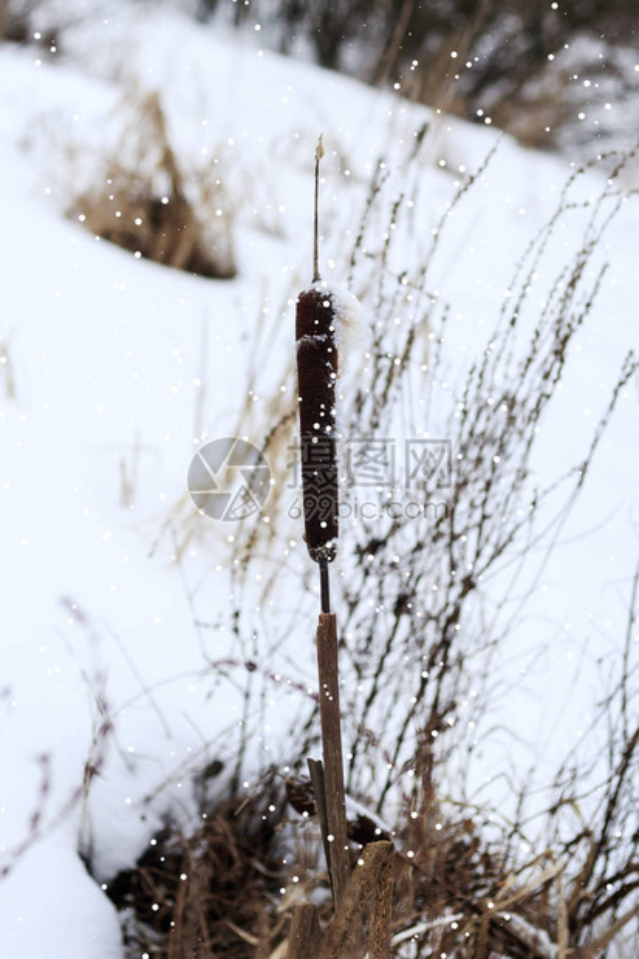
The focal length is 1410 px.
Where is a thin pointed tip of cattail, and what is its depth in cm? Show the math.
Pixel: (316, 214)
Opposite edges: (314, 282), (321, 133)
Span in the image = sqrt((321 - 314)**2 + (282 - 133)**2) = 149 px
True span ~ 9.2 cm
Depth = focal length * true span / span in the image = 1410 * 9.2 / 149 = 87.1 cm
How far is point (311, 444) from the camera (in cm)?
88.9
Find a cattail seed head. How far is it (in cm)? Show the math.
Pixel: (317, 418)
Opposite edges: (314, 285), (321, 557)
Span in the image = sqrt((321 - 314)**2 + (557 - 285)**2) = 272 px
True span ~ 17.0 cm
Depth = focal length * true span / span in the image = 1410 * 17.0 / 272 = 88.1 cm
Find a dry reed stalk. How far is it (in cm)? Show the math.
Pixel: (321, 540)
Opposite edges: (321, 138), (339, 899)
Span in the image = sqrt((339 - 321)**2 + (899 - 138)**2) = 761 px
True span ~ 47.9 cm
Depth = focal length * true span / span in the image = 1410 * 47.9 / 761 = 88.8 cm
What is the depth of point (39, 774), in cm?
129.6
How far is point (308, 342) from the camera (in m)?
0.87
